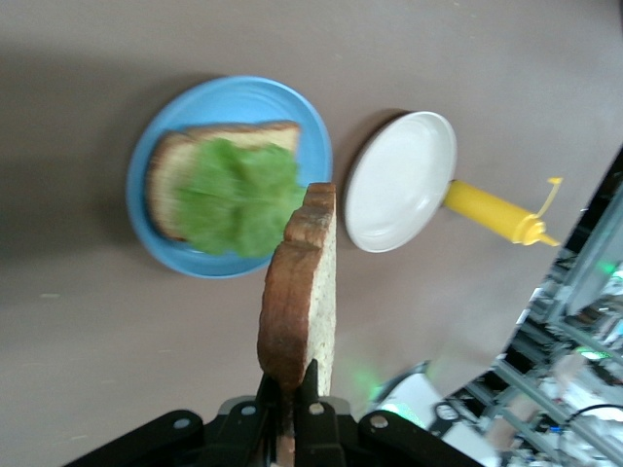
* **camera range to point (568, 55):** 25.9 inches
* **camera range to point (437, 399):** 35.5 inches
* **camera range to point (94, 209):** 12.3 inches
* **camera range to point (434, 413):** 34.6 inches
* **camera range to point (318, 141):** 15.6 inches
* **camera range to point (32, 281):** 12.1 inches
